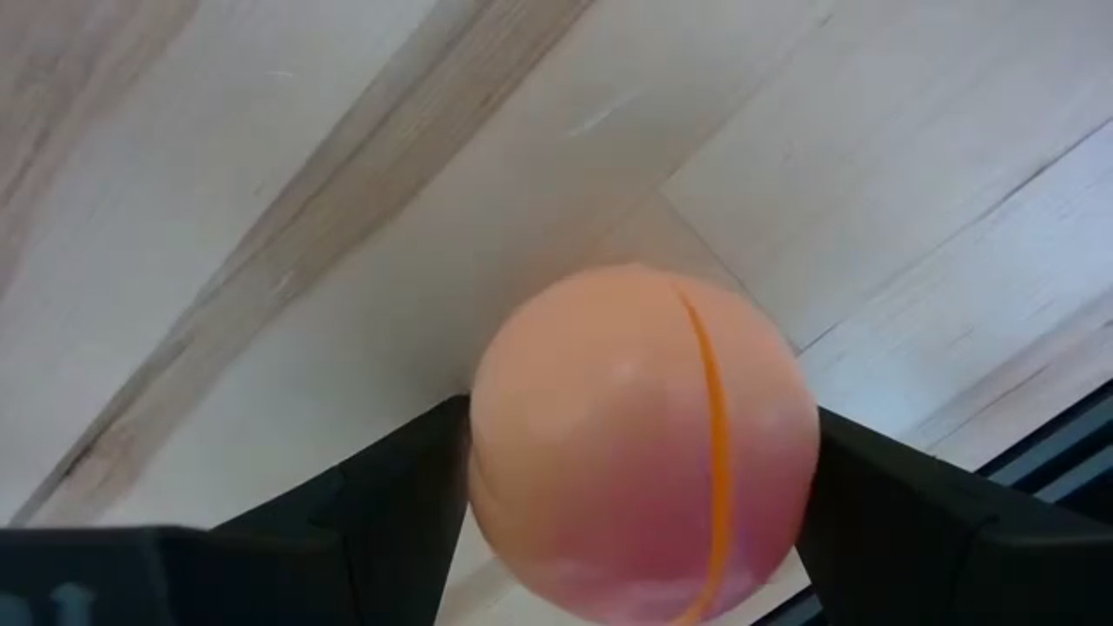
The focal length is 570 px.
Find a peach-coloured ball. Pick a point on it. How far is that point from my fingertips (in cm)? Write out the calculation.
Where the fingertips would meet: at (614, 418), depth ≈ 11.0 cm
Peach-coloured ball: at (588, 479), depth ≈ 7.8 cm
Forward = object depth − fingertip depth = 7.8 − 11.0 = -3.2 cm
Right of the fingertips ≈ -0.6 cm
Down from the fingertips ≈ 0.3 cm
Straight-line distance = √(forward² + right² + down²) = √((-3.2)² + (-0.6)² + 0.3²) = 3.3 cm
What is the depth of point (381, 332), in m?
0.102
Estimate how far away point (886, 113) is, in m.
0.090
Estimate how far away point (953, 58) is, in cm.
8.7
